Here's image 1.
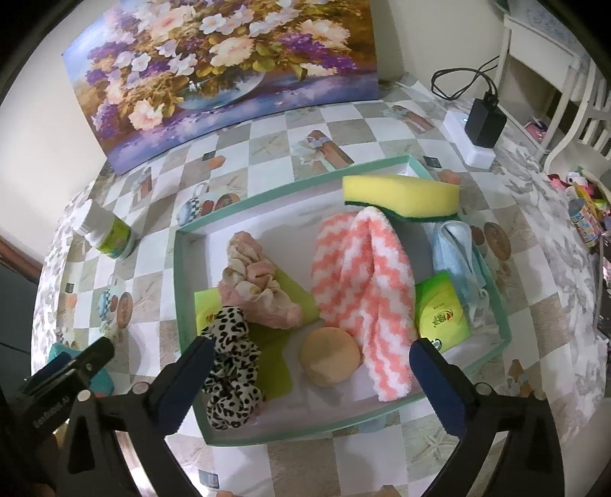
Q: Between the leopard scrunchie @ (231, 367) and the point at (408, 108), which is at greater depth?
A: The point at (408, 108)
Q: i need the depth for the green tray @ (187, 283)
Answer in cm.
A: 23.3 centimetres
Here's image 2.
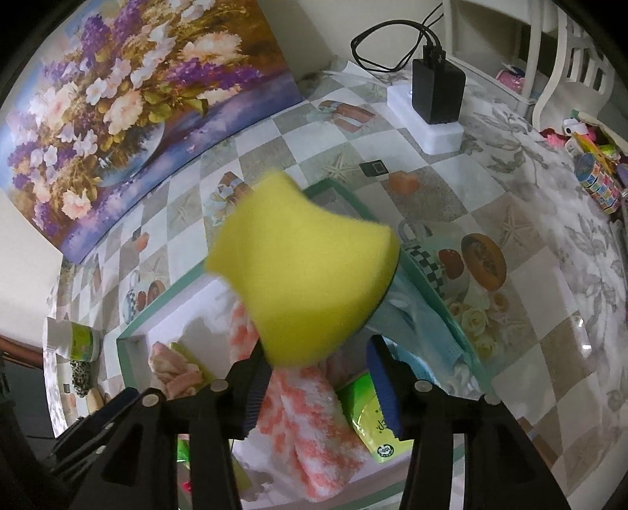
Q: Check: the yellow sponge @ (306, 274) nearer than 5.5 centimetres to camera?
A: No
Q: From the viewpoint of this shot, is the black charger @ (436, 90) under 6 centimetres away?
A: No
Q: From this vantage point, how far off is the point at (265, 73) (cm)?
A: 24.3 centimetres
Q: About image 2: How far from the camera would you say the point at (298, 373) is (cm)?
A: 12.1 centimetres
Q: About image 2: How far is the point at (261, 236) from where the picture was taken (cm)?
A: 12.1 centimetres
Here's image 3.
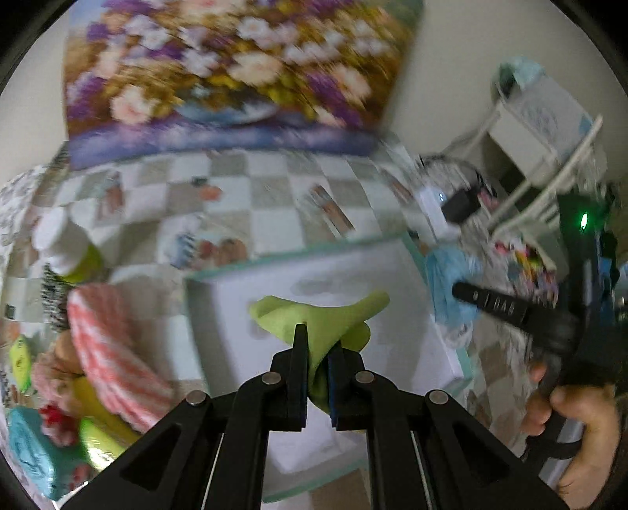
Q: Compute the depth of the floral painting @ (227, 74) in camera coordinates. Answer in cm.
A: 25.4 centimetres
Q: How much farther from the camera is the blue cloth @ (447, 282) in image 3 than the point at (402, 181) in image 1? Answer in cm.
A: 5.7 centimetres
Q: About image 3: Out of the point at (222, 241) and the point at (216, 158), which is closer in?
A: The point at (222, 241)
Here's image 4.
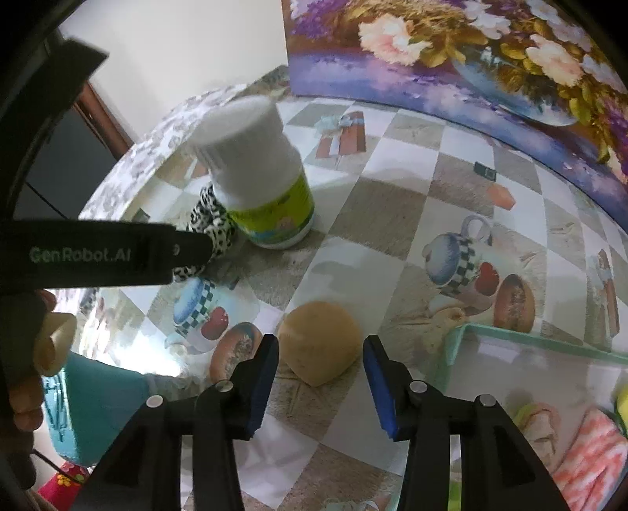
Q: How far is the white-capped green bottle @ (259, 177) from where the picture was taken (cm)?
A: 11.5 centimetres
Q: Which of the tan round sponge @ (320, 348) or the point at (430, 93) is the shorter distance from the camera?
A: The tan round sponge @ (320, 348)
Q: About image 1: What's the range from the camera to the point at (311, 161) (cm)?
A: 28.5 centimetres
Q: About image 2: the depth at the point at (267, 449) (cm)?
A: 15.6 centimetres
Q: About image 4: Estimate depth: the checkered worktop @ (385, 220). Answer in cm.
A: 17.6 centimetres
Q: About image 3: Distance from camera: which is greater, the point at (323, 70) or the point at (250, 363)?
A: The point at (323, 70)
